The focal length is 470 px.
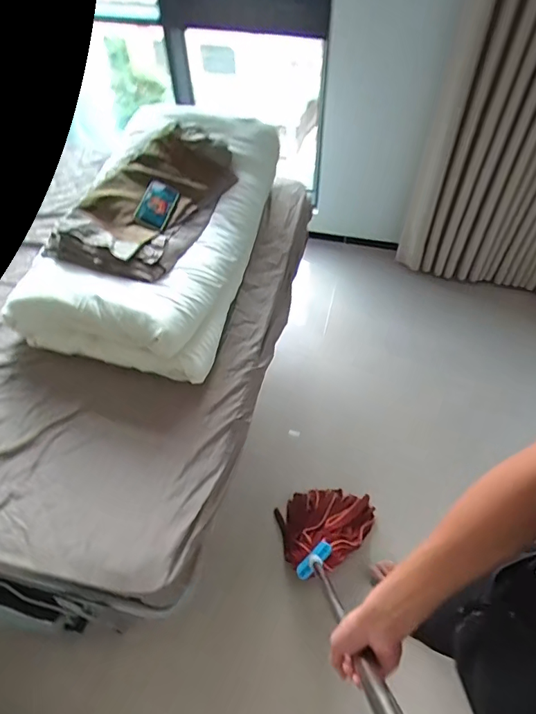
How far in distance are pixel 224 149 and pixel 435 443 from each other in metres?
1.34

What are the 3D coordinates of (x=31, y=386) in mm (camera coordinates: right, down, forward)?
(-558, 69, 1101)

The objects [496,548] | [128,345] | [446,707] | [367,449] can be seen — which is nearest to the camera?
[496,548]

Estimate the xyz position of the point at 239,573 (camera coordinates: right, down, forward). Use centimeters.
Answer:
(-10.4, 78.5, 168.9)

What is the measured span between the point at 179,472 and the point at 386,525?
123.0 centimetres

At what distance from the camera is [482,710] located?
48.5 cm

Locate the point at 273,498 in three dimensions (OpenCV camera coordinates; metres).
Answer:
(0.021, 0.562, 1.852)

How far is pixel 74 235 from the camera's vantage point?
1.08 meters

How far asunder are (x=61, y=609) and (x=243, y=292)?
88.4cm

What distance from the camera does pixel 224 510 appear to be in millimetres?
1765

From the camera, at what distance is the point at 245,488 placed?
1.84 meters

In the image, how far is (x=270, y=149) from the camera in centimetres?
142.3

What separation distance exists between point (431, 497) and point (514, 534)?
1.56 m

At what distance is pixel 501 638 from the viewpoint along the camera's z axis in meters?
0.49

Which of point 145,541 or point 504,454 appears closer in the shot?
point 145,541

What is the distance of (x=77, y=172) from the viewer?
163.6cm

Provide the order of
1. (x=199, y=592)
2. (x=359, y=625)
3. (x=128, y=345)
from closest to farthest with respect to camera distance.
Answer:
(x=359, y=625), (x=128, y=345), (x=199, y=592)

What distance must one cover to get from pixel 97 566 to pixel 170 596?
15.2 cm

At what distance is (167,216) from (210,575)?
124.1 cm

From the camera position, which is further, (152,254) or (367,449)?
(367,449)

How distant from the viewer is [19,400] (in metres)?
1.08

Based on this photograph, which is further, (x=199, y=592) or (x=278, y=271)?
(x=199, y=592)

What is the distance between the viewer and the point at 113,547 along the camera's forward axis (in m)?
0.92
